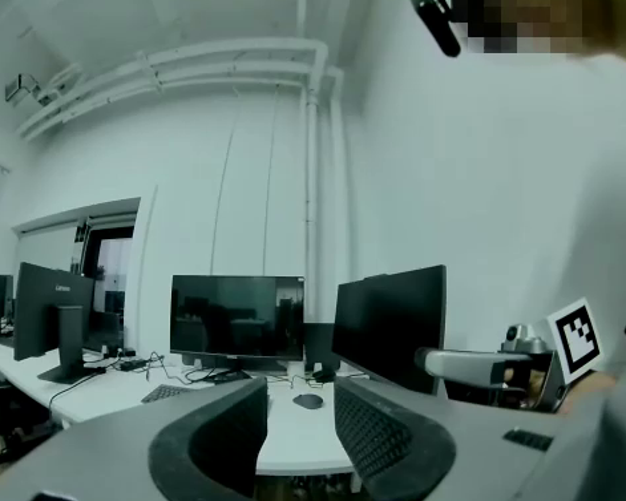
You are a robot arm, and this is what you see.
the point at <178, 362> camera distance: 32.7 inches
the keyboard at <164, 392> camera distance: 18.8 inches
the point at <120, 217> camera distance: 48.7 inches
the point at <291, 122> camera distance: 56.5 inches
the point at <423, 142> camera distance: 34.5 inches
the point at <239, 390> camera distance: 3.2 inches
